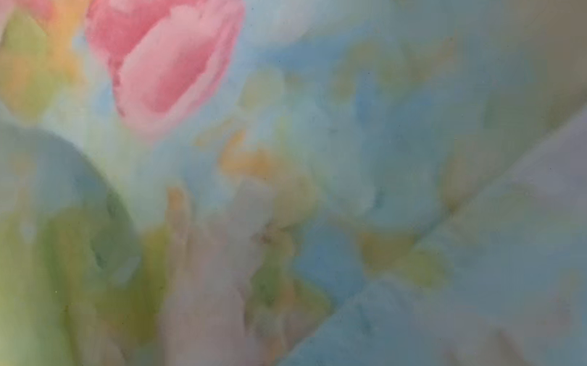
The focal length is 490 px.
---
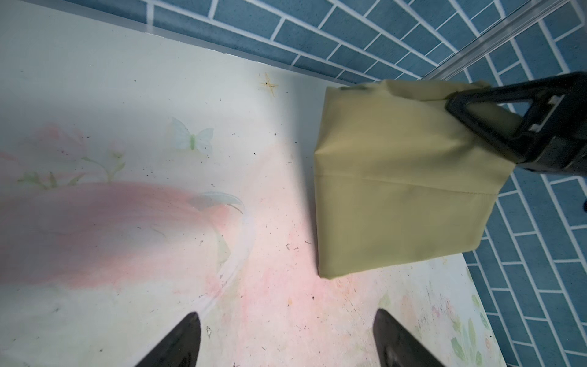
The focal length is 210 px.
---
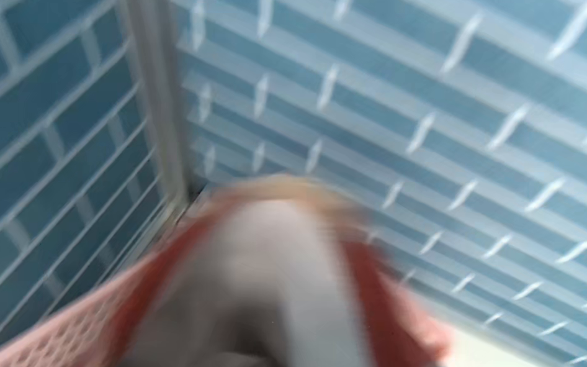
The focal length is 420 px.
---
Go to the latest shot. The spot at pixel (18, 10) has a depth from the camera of 33.9 centimeters.
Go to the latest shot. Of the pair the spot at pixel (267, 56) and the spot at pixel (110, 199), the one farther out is the spot at pixel (110, 199).
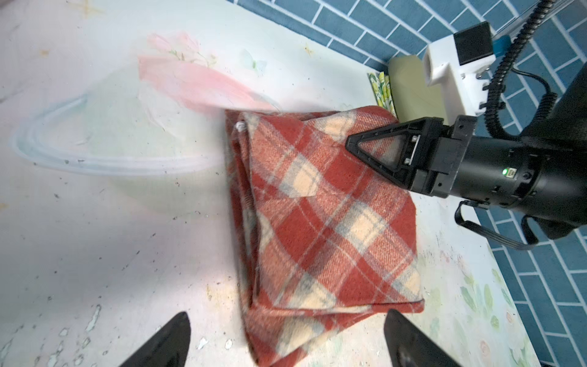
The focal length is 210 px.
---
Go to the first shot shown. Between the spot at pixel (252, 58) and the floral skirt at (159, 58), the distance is 1.7 centimeters.
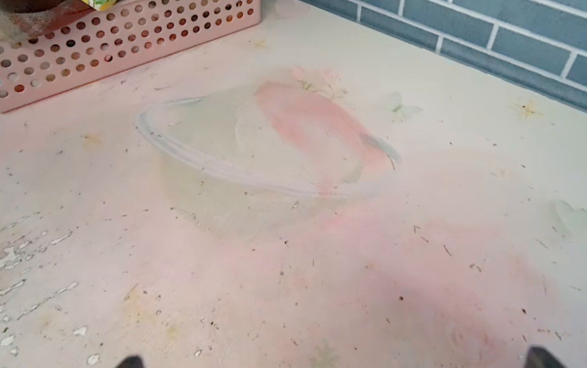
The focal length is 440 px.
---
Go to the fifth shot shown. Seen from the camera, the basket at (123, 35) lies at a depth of 48.4 centimeters.
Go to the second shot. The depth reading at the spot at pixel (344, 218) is 23.0 centimeters.
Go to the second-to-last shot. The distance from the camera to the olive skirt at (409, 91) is 44.8 centimeters.
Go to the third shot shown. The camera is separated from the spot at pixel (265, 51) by 38.6 centimeters.
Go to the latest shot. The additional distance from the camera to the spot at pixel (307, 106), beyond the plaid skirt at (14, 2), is 8.7 centimeters.
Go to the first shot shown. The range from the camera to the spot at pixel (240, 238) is 9.6 centimeters.
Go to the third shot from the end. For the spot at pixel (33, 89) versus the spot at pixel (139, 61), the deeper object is the spot at pixel (139, 61).
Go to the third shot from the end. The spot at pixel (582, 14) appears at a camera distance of 25.0 centimeters.
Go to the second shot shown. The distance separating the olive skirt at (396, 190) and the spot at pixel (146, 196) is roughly 24.2 centimeters.
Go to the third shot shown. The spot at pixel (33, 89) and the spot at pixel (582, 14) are 38.7 centimeters apart.
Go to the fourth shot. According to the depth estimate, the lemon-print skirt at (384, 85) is 47.8 centimeters from the camera.
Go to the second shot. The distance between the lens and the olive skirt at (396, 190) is 22.0 centimeters.
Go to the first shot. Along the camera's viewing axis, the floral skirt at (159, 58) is 8.8 centimeters out.
